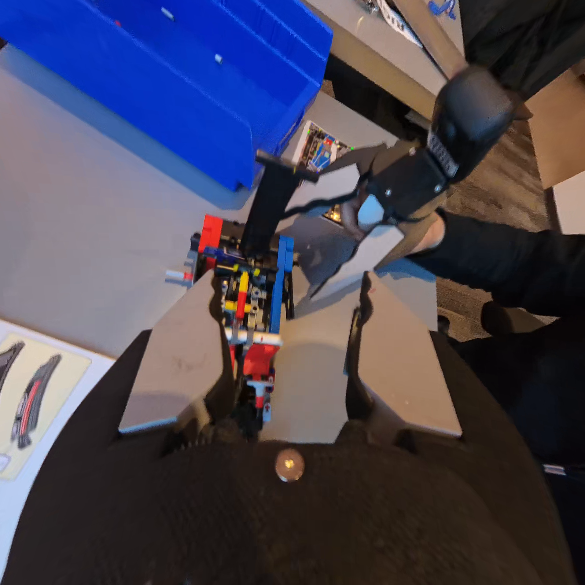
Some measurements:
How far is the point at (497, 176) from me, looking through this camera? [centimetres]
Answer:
213.0 centimetres.
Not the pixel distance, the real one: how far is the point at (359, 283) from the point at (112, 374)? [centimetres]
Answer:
30.2 centimetres.
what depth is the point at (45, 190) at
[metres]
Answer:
0.224 metres.
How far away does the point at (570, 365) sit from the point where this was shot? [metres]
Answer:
0.295 metres.
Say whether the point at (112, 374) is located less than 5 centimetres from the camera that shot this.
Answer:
No.
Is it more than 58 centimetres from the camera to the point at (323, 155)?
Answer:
No.
